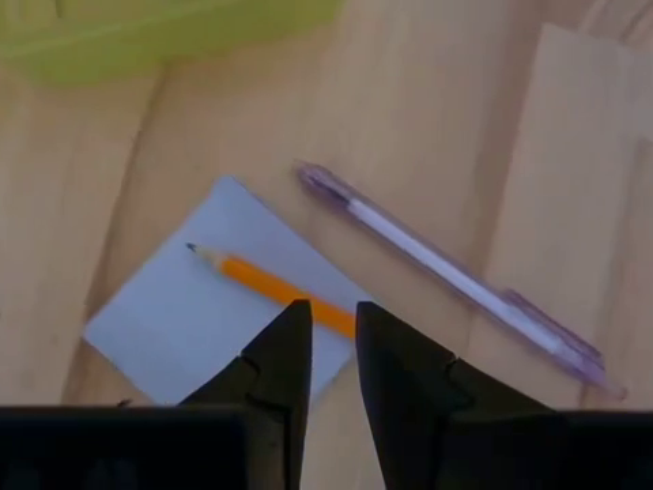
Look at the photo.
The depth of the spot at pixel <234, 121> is 16 centimeters.
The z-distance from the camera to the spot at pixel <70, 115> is 15 centimeters.
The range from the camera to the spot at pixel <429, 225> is 17 centimeters.
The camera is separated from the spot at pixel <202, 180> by 16 centimeters.
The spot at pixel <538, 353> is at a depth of 17 centimeters.
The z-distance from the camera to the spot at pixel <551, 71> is 18 centimeters.
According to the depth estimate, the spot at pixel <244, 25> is 16 centimeters from the camera.
